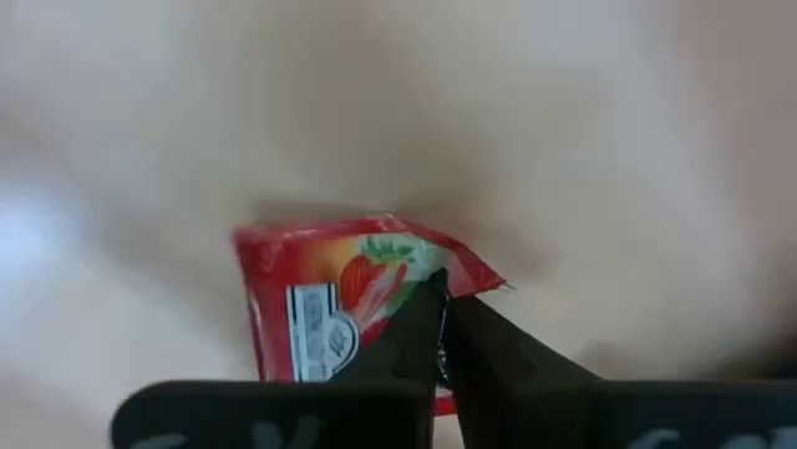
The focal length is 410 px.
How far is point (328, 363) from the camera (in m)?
0.113
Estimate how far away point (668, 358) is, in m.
0.133
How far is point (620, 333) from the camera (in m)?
0.125
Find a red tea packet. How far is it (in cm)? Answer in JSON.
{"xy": [333, 272], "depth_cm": 10.5}
